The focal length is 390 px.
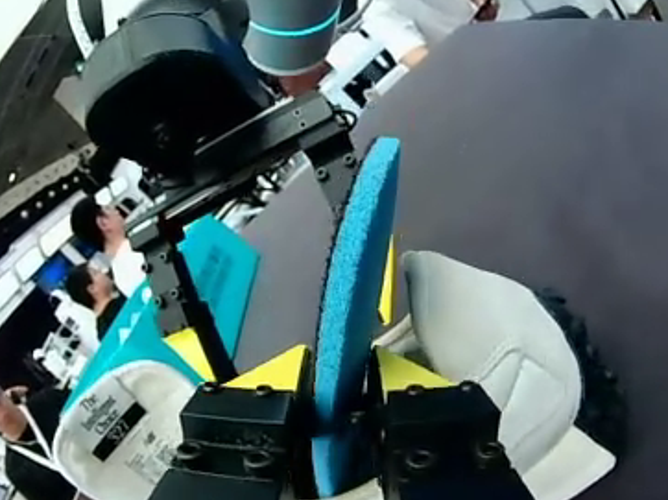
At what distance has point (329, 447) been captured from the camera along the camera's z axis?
0.295ft

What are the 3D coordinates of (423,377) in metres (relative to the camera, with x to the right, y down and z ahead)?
(0.023, 0.034, 0.098)

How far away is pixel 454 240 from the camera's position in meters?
0.32

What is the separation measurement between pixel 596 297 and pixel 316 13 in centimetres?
30.1

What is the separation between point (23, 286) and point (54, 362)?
1800 millimetres

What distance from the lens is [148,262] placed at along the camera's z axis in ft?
0.64

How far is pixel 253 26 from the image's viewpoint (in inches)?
11.77

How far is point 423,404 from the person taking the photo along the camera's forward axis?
8.1 cm

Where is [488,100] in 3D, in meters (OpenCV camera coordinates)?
(0.194, -0.183, 0.436)

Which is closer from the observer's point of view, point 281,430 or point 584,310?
point 281,430

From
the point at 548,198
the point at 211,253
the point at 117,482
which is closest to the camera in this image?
the point at 117,482

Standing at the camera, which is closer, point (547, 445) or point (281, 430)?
point (281, 430)

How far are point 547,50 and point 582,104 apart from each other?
0.542ft

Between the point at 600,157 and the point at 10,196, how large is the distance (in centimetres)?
801.6

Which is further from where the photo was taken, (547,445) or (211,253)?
(211,253)

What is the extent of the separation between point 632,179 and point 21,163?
8108mm

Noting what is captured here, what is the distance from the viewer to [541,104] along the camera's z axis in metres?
0.34

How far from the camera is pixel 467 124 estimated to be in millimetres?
441

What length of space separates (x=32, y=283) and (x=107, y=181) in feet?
8.43

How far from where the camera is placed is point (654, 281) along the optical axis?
0.505ft

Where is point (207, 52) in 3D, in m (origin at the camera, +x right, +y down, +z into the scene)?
(-0.049, -0.074, 0.130)

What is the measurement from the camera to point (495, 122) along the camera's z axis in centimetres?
38.9

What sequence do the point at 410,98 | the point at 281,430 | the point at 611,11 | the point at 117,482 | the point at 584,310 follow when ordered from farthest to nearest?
the point at 611,11, the point at 410,98, the point at 584,310, the point at 117,482, the point at 281,430
